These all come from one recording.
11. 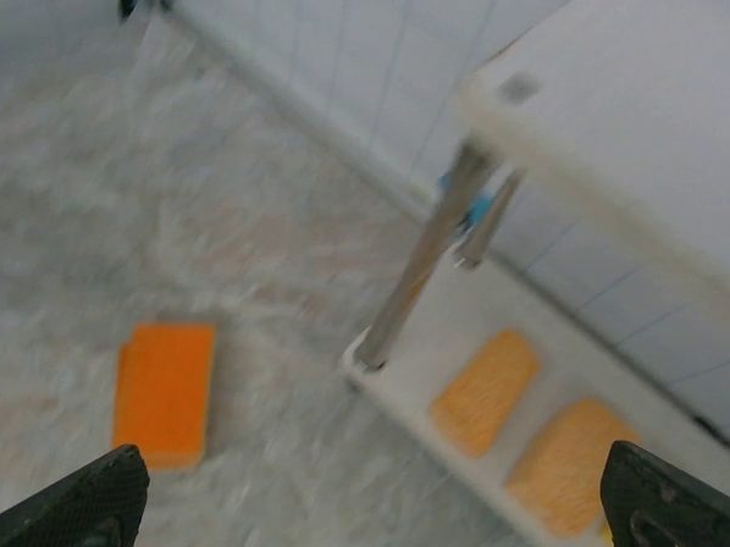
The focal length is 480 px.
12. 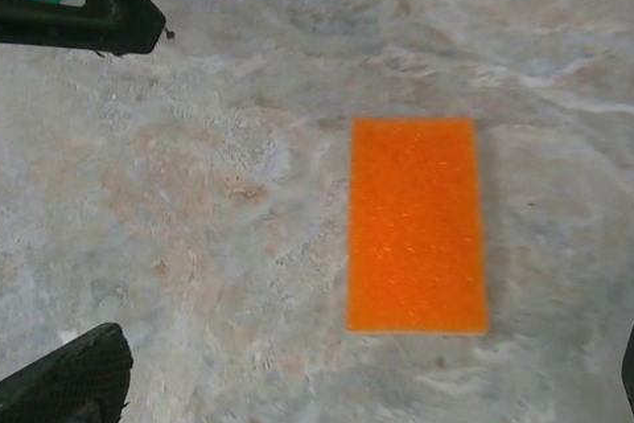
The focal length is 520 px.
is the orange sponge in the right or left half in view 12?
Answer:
right
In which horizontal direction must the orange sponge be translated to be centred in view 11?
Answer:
right
